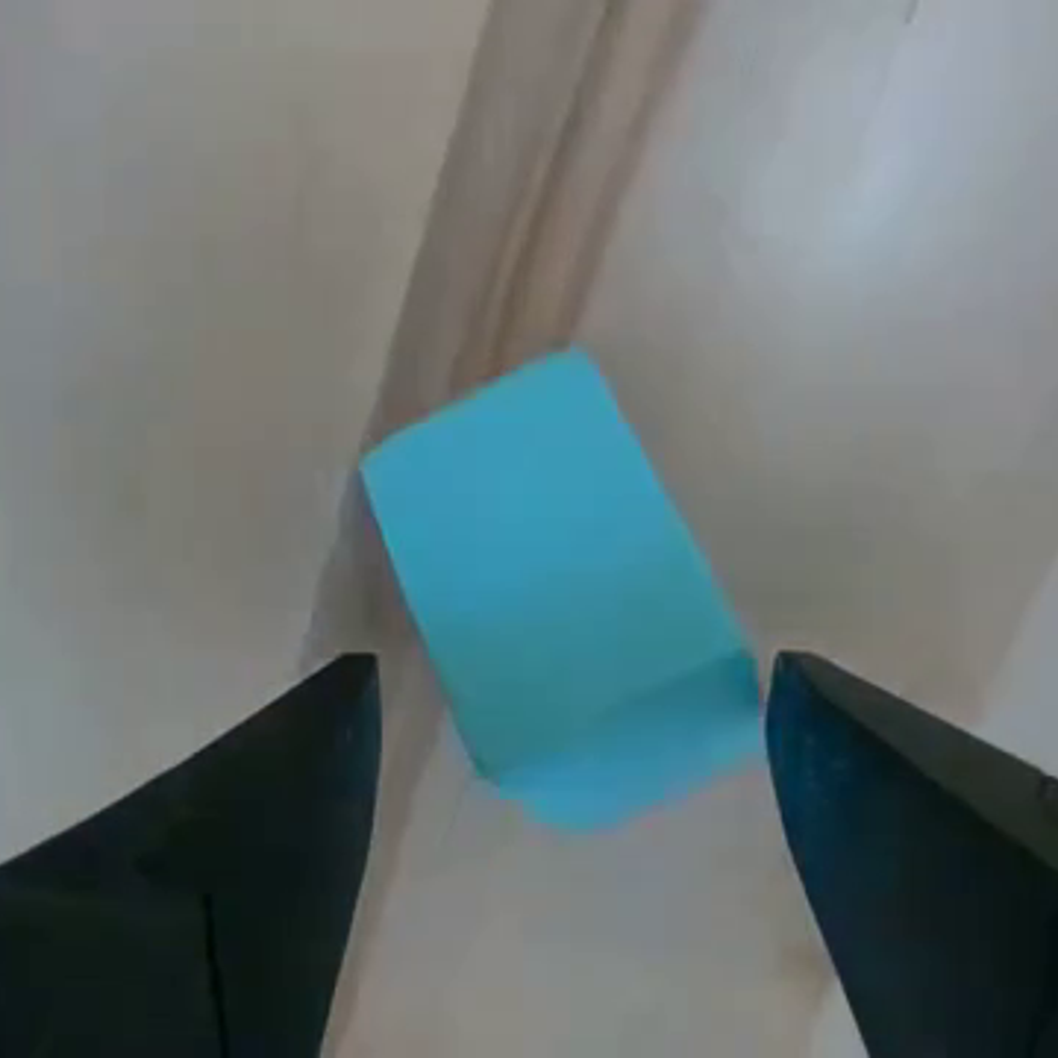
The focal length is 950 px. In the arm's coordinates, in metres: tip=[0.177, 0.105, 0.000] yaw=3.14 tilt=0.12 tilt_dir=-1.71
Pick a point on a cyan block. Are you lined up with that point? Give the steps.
Cyan block: at (559, 624)
Where the gripper would land: (579, 695)
Gap right in the picture ~ -0.003 m
Gap up in the picture ~ 0.012 m
Picture right, in the arm's axes = (cos(yaw), sin(yaw)) = (cos(3.14), sin(3.14)) = (-1.000, 0.002)
Picture up, in the arm's axes = (-sin(yaw), cos(yaw)) = (-0.002, -1.000)
Move = gap right * picture right + gap up * picture up = -0.003 * (-1.000, 0.002) + 0.012 * (-0.002, -1.000) = (0.003, -0.012) m
Target = tip + move = (0.177, 0.105) + (0.003, -0.012) = (0.180, 0.093) m
Length of the move = sqrt(0.003**2 + (-0.012)**2) = 0.012 m
Lined up (within 0.02 m)? 0.012 < 0.02, so yes
